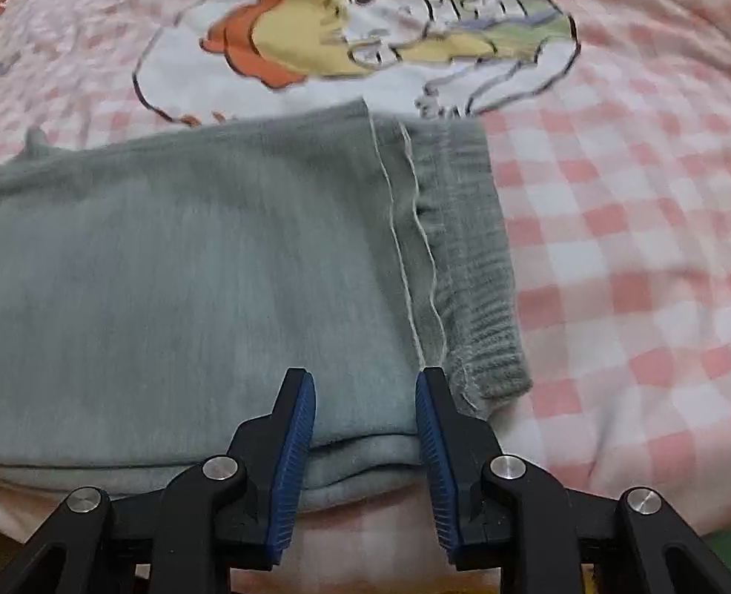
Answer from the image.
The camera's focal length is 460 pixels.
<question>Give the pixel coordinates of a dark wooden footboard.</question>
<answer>no dark wooden footboard visible</answer>
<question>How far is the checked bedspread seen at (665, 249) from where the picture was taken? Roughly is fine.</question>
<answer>16 centimetres</answer>
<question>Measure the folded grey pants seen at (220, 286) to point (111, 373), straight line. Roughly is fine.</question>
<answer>6 centimetres</answer>
